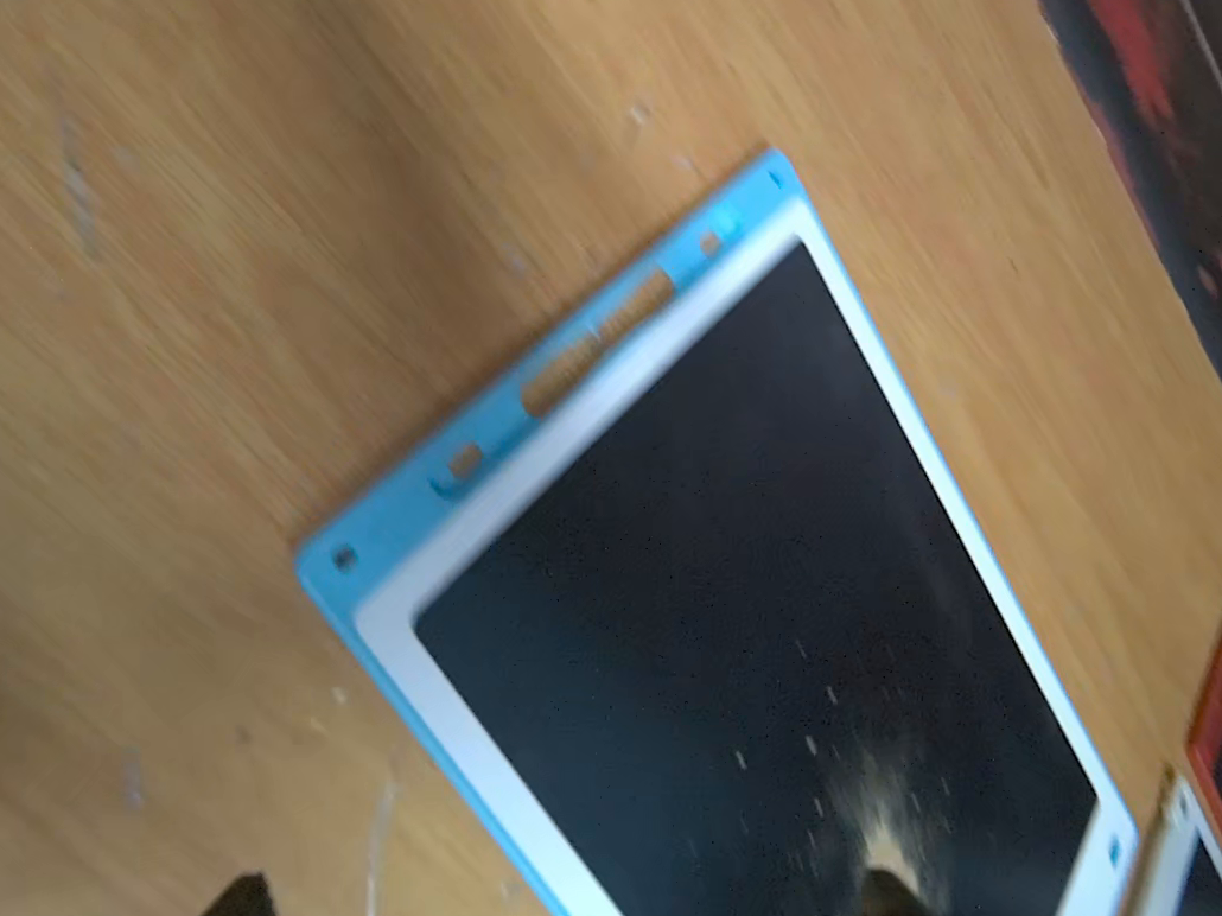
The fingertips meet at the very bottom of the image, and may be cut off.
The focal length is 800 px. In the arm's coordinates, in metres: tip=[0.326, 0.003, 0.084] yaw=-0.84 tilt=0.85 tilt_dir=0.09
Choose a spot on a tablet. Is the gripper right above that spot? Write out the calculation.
Tablet: pixel (666, 590)
Going straight down, the gripper lands at: (327, 792)
Error right in the image ≈ 0.086 m
Error up in the image ≈ 0.038 m
Image right, in the arm's axes = (cos(yaw), sin(yaw)) = (cos(-0.84), sin(-0.84)) = (0.667, -0.745)
Image up, in the arm's axes = (-sin(yaw), cos(yaw)) = (0.745, 0.667)
Move = error right × image right + error up × image up = 0.086 × (0.667, -0.745) + 0.038 × (0.745, 0.667) = (0.086, -0.039) m
New position = tip + move = (0.326, 0.003) + (0.086, -0.039) = (0.412, -0.036) m
Distance to move = √(0.086² + (-0.039)²) = 0.094 m
Lined up (within 0.02 m)? 0.094 ≥ 0.02, so no
